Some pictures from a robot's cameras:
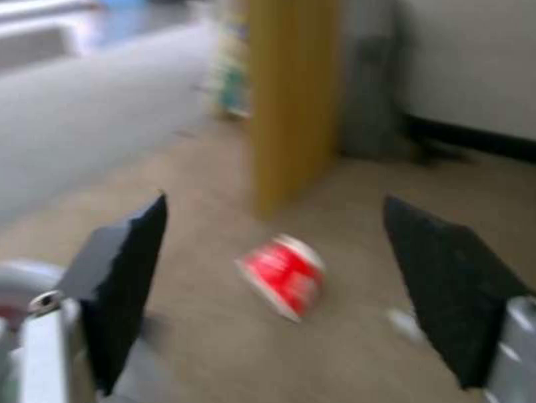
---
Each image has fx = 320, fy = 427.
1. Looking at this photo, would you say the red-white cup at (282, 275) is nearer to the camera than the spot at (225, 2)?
Yes.
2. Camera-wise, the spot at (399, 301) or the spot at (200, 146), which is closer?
The spot at (399, 301).
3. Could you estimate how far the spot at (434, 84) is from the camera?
About 1.06 metres.
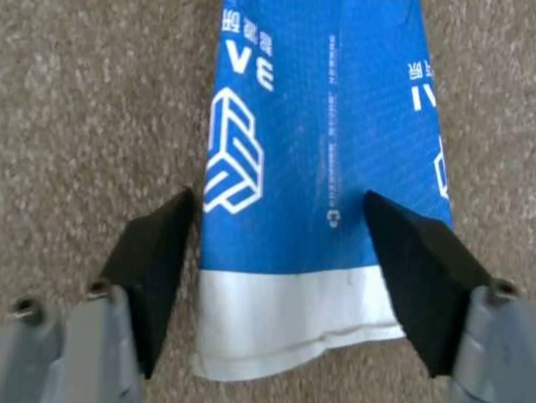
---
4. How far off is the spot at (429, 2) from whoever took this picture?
About 0.15 metres.
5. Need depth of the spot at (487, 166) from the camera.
About 0.15 metres.
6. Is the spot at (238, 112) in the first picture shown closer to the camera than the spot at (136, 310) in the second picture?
No.
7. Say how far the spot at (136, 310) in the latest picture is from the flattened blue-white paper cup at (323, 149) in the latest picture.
About 0.08 metres.
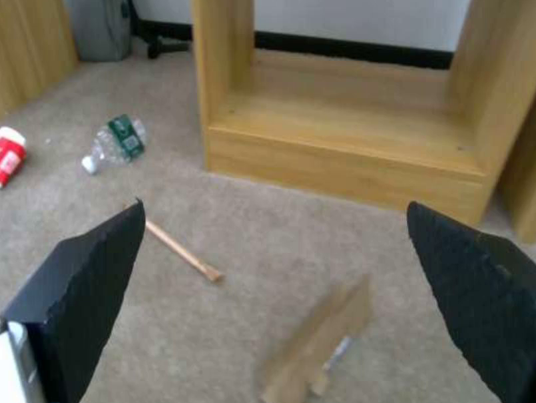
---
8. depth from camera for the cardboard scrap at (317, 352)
About 0.45 metres.
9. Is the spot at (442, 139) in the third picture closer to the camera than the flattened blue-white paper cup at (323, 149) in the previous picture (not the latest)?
No.
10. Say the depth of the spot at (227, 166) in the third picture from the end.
About 1.08 metres.
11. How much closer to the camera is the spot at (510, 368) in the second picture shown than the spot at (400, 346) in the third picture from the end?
0.47 metres.
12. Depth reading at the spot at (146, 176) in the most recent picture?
About 0.74 metres.
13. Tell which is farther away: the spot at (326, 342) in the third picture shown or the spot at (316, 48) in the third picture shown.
The spot at (316, 48) in the third picture shown.
